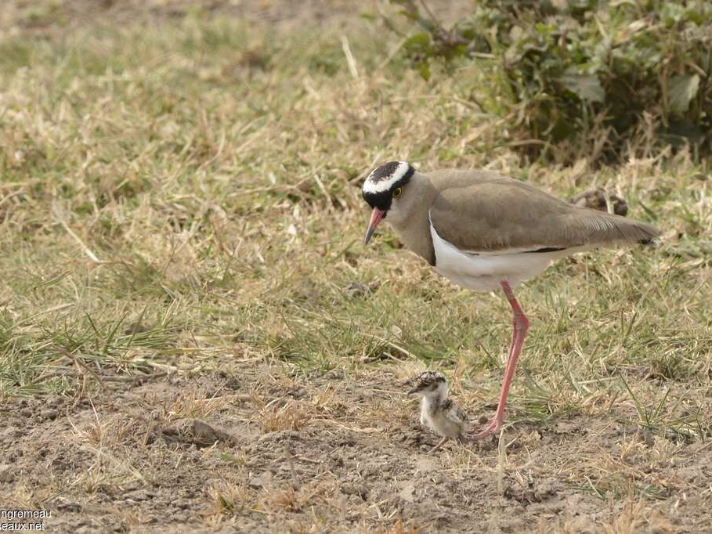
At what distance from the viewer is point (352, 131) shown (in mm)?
15055

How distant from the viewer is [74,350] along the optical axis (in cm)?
1030

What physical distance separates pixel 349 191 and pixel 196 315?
8.58ft

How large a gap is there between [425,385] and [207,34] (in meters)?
10.7

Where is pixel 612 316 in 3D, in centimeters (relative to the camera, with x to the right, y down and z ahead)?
(121, 23, 1115)

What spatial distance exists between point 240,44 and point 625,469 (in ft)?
35.1

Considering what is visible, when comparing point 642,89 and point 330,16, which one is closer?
point 642,89

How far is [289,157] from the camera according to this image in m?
14.5

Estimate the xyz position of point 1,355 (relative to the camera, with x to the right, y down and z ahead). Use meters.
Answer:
(-1.53, 0.38, 10.18)

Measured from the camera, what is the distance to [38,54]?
726 inches

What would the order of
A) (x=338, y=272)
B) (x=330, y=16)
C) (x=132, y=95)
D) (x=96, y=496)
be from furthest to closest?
(x=330, y=16)
(x=132, y=95)
(x=338, y=272)
(x=96, y=496)

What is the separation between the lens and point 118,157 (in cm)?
1456

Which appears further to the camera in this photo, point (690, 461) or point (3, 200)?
point (3, 200)

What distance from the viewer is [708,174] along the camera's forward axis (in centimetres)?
1380

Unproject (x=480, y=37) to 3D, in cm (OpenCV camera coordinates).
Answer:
(78, -144, 1482)

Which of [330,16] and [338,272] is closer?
[338,272]

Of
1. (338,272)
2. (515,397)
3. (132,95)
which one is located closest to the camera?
(515,397)

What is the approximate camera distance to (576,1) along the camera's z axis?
46.5ft

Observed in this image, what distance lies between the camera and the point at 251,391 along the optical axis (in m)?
9.77

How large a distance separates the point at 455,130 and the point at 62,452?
661 centimetres

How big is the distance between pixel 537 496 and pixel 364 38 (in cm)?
1032

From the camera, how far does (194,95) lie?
54.9 feet

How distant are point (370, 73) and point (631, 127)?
10.7 feet
